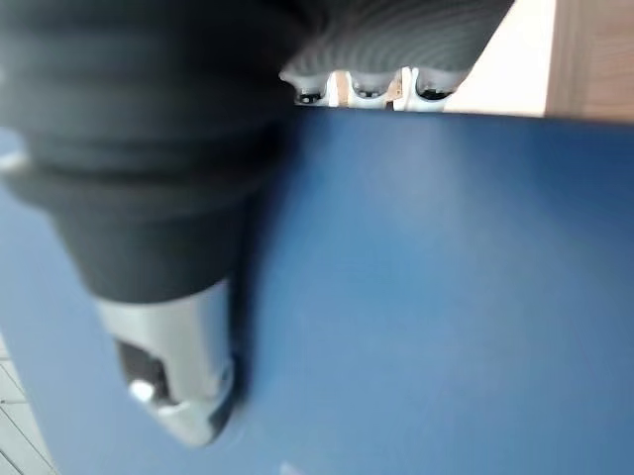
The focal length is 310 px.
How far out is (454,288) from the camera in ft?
0.232

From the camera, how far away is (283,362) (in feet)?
0.313

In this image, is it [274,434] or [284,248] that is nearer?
[284,248]

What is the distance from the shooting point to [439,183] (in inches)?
2.60

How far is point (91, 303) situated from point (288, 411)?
0.092 m

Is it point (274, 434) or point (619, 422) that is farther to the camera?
point (274, 434)

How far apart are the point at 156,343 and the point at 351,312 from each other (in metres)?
0.049

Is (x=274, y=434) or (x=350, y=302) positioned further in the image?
(x=274, y=434)

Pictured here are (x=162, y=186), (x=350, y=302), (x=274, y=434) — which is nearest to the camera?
(x=162, y=186)

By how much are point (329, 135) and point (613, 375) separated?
7.9 cm

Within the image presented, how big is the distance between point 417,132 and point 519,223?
0.090 feet

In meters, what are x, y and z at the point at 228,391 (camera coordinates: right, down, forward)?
(-0.022, 0.042, 0.096)

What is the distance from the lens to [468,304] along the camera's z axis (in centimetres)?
7.1

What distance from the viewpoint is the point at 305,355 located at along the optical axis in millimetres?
91

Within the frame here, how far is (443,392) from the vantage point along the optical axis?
81 mm

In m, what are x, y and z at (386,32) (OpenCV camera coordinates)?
(0.019, -0.050, 0.072)

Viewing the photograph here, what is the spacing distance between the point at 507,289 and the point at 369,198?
1.38 inches

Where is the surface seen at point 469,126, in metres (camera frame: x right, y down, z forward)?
(0.033, -0.025, 0.061)

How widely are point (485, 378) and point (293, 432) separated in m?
0.068

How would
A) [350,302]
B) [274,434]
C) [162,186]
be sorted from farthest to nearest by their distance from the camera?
1. [274,434]
2. [350,302]
3. [162,186]

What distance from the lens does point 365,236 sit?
0.075 m

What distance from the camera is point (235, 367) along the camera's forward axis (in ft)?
0.336

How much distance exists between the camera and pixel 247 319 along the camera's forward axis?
0.310 feet
